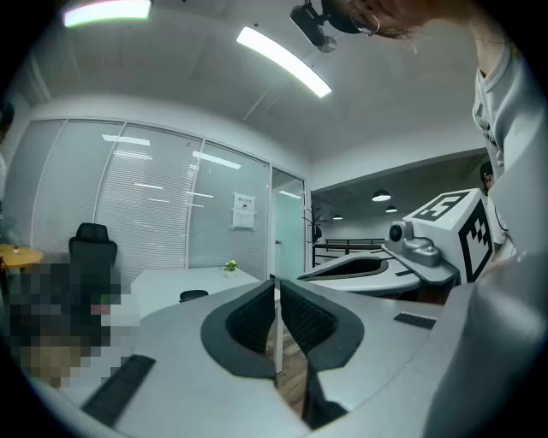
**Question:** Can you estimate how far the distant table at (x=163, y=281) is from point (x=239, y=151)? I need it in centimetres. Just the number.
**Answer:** 178.2

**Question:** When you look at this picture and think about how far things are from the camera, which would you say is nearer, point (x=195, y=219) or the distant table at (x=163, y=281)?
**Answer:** distant table at (x=163, y=281)

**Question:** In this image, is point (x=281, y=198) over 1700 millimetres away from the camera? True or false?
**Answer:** true

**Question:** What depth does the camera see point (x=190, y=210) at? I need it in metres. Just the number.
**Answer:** 1.296

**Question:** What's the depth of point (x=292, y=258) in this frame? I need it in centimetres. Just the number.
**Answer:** 223.6

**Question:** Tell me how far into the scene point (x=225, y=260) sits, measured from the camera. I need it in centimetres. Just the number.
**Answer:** 148.5

